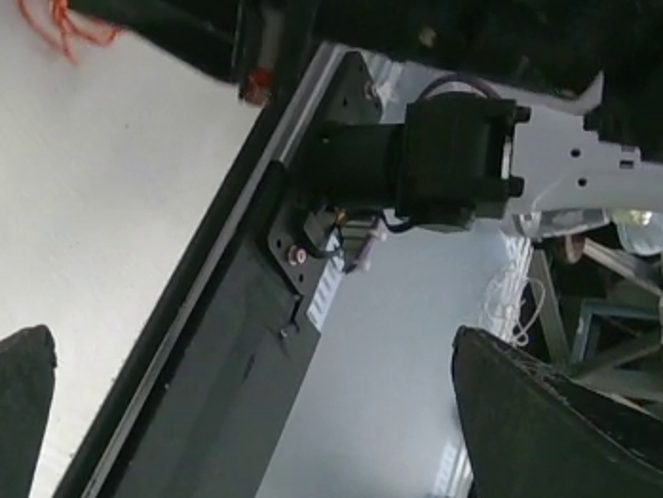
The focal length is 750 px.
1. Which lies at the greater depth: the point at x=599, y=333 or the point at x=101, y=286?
The point at x=599, y=333.
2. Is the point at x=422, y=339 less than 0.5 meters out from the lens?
No.
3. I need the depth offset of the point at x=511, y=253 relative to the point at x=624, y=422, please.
0.950 meters.
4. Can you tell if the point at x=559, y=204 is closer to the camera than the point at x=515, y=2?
No.
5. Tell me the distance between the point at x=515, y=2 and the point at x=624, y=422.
0.184 meters.
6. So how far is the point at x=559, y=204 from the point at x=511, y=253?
0.573 meters.
